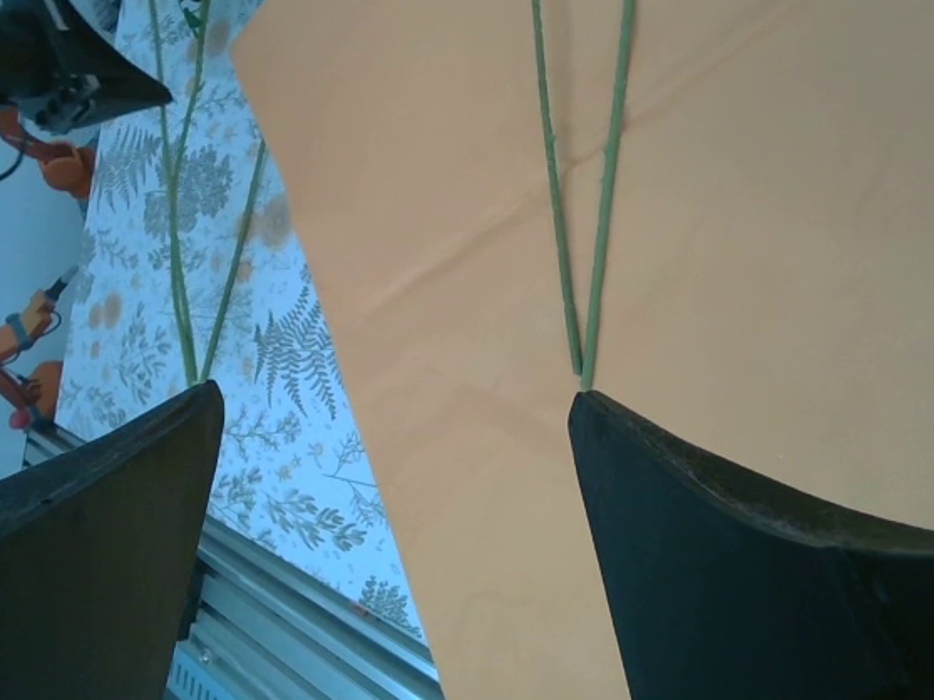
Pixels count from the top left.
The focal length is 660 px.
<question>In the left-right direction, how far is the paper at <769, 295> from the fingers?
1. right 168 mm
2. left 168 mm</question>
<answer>1</answer>
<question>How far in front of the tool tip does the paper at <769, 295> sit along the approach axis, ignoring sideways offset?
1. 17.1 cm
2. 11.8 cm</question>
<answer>2</answer>
